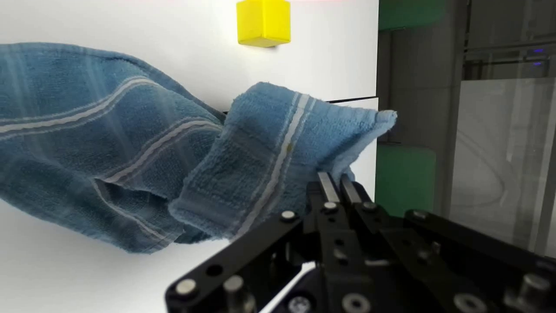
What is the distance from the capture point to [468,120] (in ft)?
6.493

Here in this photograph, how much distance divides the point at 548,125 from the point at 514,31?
0.733 metres

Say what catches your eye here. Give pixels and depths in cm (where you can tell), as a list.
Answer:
- yellow block (263,24): 34.5 cm
- cloth (195,152)

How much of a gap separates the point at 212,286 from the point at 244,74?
1.128ft

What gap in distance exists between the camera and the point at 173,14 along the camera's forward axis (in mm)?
316

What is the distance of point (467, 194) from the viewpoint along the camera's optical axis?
2.050 meters

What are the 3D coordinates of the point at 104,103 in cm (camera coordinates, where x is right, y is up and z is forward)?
(-11.2, 3.5, 19.7)

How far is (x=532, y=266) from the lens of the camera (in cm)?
8.9

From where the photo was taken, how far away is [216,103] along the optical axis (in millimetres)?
367

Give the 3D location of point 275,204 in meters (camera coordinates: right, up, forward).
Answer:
(0.001, -0.028, 0.171)

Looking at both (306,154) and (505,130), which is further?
(505,130)

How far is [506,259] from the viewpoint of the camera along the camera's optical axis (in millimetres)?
93

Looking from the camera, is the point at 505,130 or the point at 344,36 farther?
the point at 505,130

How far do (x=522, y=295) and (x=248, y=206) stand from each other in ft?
0.401

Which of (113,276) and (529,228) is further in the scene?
(529,228)

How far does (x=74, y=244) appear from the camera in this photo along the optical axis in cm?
27.6

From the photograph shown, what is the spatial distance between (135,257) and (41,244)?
88 millimetres

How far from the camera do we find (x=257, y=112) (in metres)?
0.174
